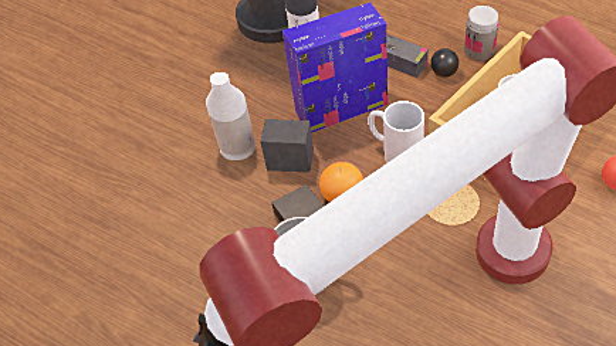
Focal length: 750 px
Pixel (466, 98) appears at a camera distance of 1.4 m.
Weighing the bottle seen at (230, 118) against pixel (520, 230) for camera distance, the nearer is pixel (520, 230).
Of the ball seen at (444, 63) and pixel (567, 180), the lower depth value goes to pixel (567, 180).
